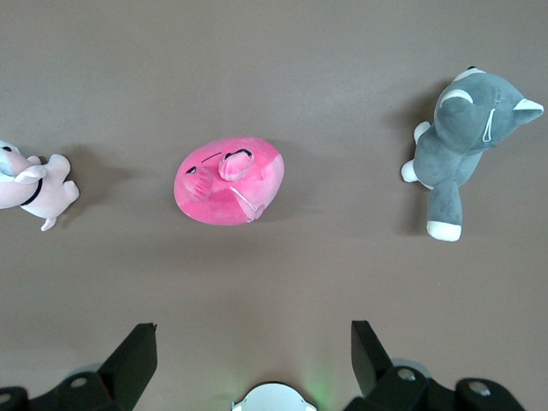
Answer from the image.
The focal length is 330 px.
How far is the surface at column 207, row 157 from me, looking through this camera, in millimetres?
508 mm
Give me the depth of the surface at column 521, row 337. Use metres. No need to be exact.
0.69 m
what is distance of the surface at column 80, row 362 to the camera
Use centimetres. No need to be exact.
74 cm
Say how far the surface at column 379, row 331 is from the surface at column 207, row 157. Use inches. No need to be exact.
20 in
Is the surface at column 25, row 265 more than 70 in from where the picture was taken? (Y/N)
N
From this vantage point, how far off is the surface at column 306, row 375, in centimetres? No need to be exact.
72 cm
